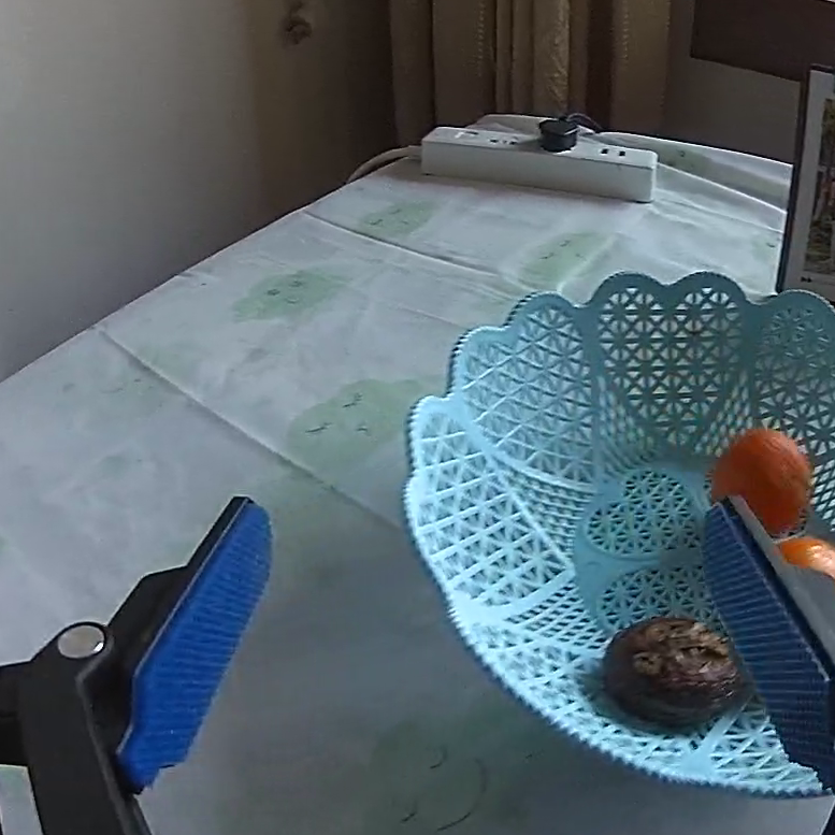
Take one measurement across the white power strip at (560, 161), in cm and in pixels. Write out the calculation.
True size ≈ 18.5 cm
Edge pixels: (423, 144), (656, 174)
Size in the image = √((656 - 423)² + (174 - 144)²) = 235 px
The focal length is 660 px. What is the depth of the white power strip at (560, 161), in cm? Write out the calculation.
Depth = focal length × true size / size in the image = 660 × 18.5 / 235 = 52.0 cm
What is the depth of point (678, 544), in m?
0.22
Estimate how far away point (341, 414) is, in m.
0.28
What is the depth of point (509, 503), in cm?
22.2
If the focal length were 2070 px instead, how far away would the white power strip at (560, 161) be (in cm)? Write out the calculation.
Depth = focal length × true size / size in the image = 2070 × 18.5 / 235 = 163.0 cm
